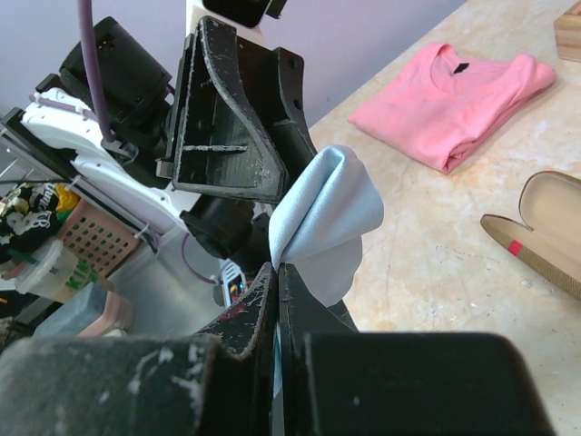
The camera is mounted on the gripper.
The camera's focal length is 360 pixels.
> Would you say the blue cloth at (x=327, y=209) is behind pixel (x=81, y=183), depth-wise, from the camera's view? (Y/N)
N
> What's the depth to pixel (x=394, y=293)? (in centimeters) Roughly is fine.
40
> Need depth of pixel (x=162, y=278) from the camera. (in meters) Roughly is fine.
0.73
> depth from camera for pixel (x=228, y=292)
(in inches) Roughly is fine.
23
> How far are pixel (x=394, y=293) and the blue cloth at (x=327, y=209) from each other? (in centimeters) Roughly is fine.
29
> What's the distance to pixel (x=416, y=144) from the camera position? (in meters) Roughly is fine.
0.48
